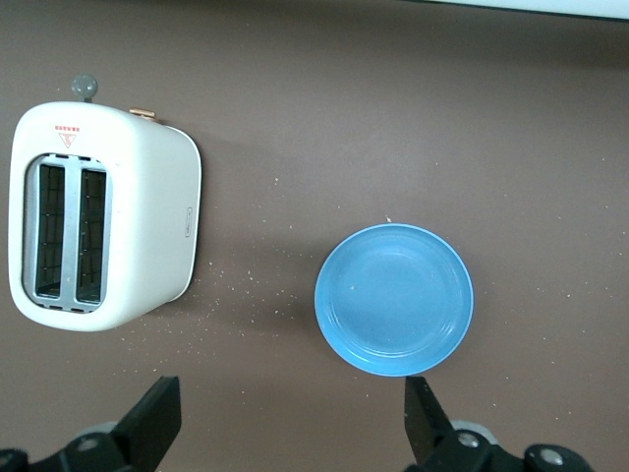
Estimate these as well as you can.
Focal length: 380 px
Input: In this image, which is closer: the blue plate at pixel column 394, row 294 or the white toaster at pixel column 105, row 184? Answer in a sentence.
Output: Comparing how far the blue plate at pixel column 394, row 294 and the white toaster at pixel column 105, row 184 are from the camera, the nearer is the white toaster.
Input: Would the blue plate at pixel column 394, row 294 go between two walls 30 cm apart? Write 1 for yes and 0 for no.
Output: 1
